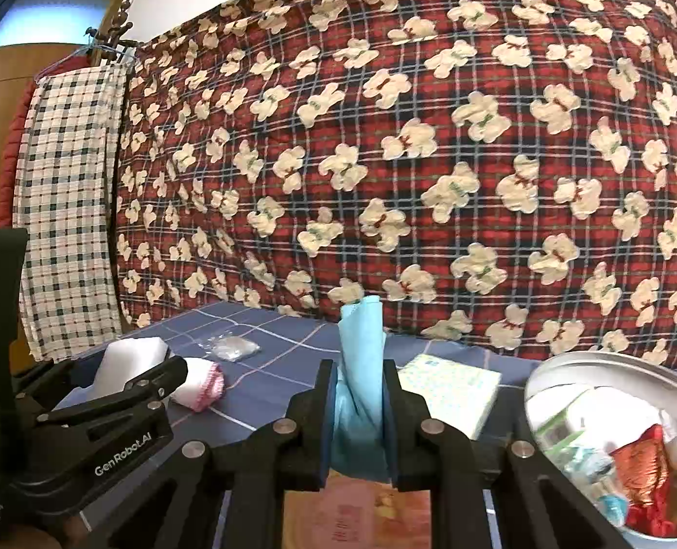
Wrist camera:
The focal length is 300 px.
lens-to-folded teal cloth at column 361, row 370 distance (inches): 4.0
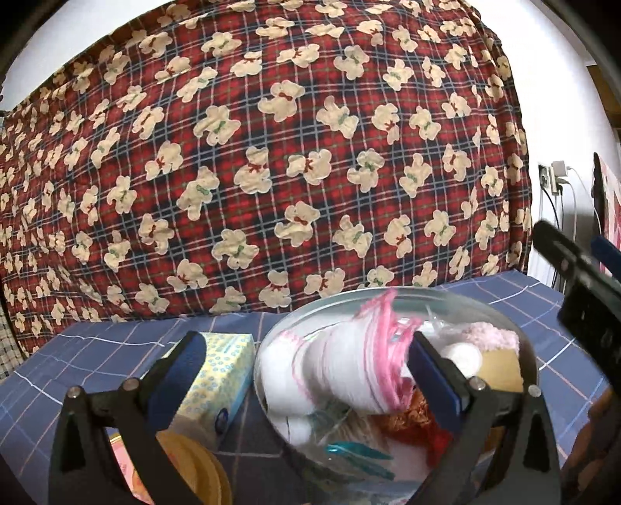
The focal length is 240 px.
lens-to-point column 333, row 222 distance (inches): 15.3
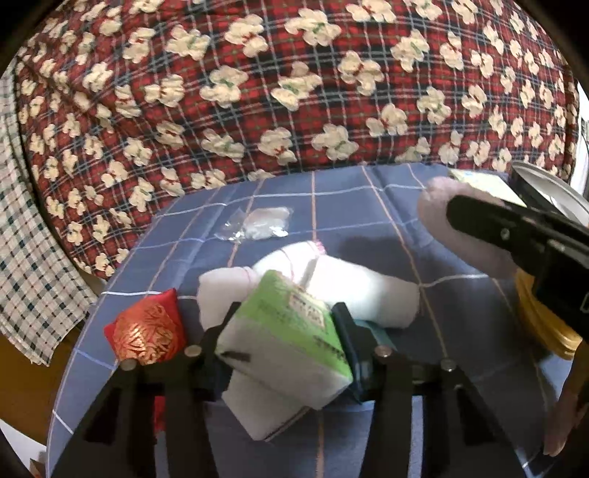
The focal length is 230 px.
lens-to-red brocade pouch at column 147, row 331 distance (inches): 5.2
